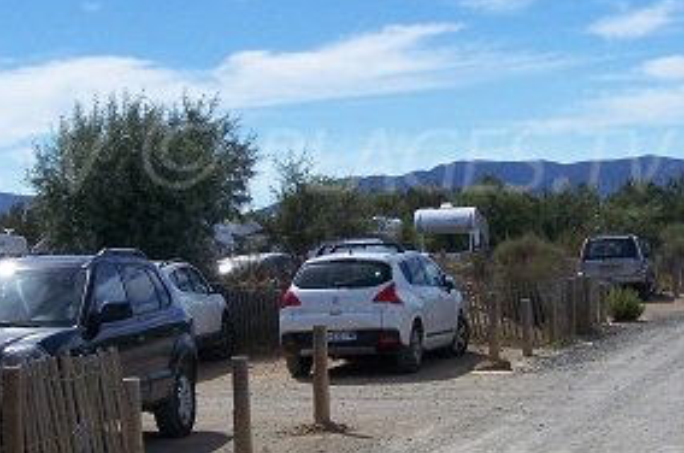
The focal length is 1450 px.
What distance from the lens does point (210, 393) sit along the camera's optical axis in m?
18.6

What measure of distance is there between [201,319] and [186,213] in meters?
4.63

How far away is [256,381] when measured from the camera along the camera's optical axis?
65.5ft

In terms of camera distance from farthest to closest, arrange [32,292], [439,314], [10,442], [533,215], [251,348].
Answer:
[533,215]
[251,348]
[439,314]
[32,292]
[10,442]

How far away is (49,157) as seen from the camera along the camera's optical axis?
2725 centimetres

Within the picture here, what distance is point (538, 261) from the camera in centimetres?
2958

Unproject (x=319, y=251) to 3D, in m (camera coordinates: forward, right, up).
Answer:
(25.64, -0.41, -0.45)

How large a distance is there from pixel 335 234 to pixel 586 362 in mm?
15286

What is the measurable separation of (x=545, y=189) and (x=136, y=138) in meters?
41.2

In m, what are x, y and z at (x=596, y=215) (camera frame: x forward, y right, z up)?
(60.63, 10.44, 0.45)

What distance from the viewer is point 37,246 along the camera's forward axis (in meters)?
29.0

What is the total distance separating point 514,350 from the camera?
23.7 meters

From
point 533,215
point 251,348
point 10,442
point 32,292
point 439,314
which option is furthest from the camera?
point 533,215

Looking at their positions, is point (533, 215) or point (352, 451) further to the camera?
point (533, 215)

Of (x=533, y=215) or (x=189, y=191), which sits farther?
(x=533, y=215)

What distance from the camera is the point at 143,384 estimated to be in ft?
41.5

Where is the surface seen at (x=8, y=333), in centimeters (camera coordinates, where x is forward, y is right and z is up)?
(1139, -264, -85)

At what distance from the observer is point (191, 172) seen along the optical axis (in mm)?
27332

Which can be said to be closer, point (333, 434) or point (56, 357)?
point (56, 357)

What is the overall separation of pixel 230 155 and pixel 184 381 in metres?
14.8

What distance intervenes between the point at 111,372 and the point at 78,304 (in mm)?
1370

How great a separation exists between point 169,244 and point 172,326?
44.6 ft

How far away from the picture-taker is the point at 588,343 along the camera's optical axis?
25.0 m
